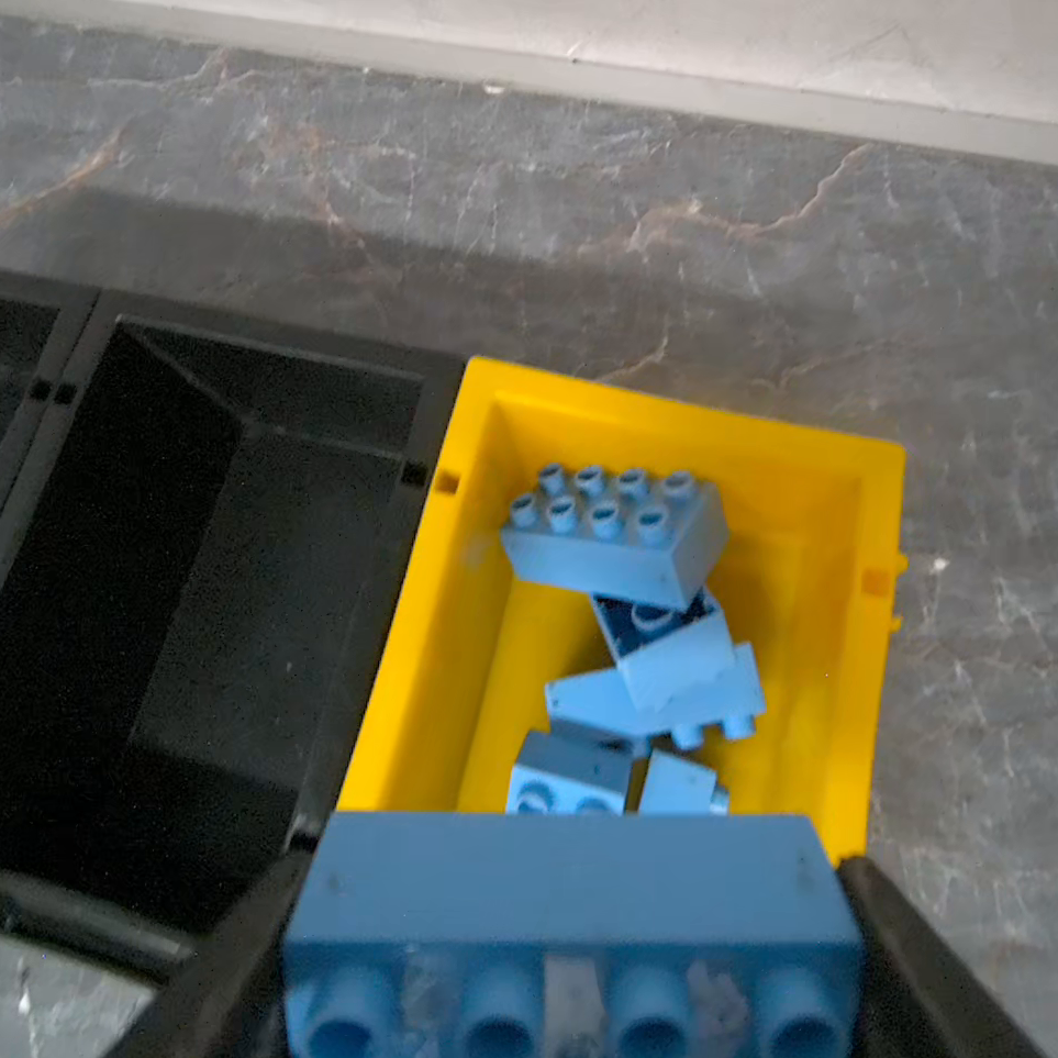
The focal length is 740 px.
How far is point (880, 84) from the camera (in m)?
0.33
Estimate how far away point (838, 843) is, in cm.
16.3
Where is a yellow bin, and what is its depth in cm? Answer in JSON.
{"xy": [418, 761], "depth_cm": 19.2}
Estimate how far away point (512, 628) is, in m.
0.26
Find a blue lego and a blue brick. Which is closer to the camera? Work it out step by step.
Blue lego: pixel (527, 972), depth ≈ 7.4 cm
Blue brick: pixel (565, 776), depth ≈ 19.8 cm
Compare the depths: 7.4 < 19.8
Closer to the camera: blue lego
